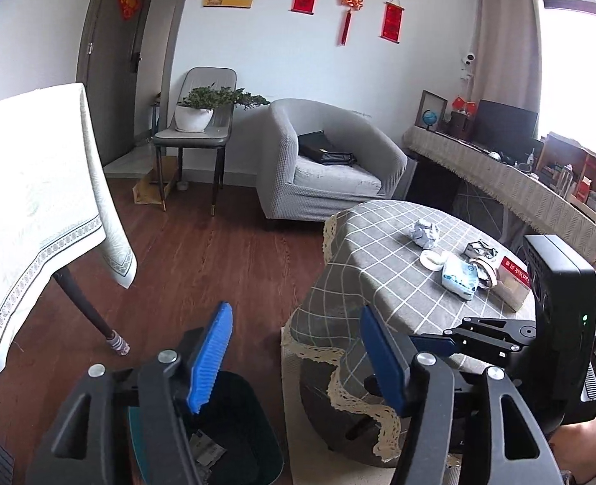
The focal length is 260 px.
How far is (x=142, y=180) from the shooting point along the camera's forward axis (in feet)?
4.593

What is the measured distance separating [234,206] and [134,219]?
597 millimetres

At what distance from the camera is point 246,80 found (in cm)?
139.1

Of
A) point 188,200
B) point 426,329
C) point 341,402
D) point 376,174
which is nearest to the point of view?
point 426,329

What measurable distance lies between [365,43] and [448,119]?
86.7 cm

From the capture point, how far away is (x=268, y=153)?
1168 mm

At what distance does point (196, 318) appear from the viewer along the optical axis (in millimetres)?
795

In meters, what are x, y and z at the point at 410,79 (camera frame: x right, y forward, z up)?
(0.821, 1.465, 1.177)

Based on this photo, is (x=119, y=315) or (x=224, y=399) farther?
(x=119, y=315)

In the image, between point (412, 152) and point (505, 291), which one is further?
point (412, 152)

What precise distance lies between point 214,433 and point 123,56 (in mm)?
2803

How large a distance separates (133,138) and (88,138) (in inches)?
100.31

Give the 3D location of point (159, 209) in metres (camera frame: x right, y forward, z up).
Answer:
(-0.803, 1.328, 0.192)

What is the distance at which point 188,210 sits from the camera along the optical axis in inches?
54.19

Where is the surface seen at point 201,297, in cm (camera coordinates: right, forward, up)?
(-35.2, 87.8, -19.9)

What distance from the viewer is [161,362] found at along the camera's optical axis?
7.7cm

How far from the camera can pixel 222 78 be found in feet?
4.287

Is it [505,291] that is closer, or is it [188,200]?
[505,291]

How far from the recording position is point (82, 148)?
287 millimetres

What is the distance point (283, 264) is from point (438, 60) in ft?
6.132

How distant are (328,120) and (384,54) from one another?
0.677 meters

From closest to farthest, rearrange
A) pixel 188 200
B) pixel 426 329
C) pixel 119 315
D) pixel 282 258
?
1. pixel 426 329
2. pixel 119 315
3. pixel 282 258
4. pixel 188 200

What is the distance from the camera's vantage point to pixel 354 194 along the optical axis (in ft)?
4.099
